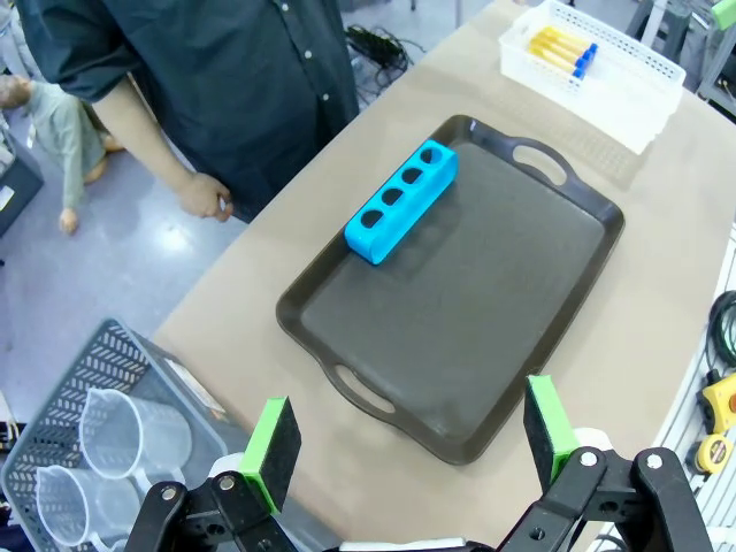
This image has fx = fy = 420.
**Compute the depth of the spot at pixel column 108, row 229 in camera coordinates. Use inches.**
69.3 in

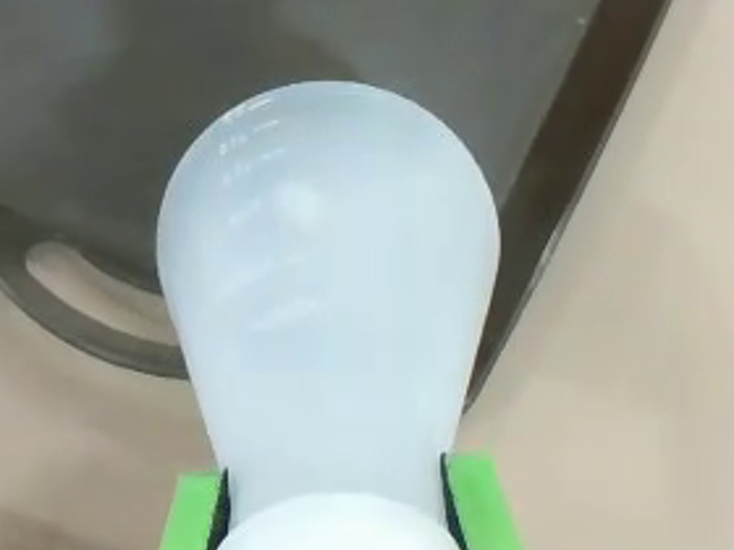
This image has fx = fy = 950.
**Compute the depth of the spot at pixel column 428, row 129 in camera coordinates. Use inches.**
8.3 in

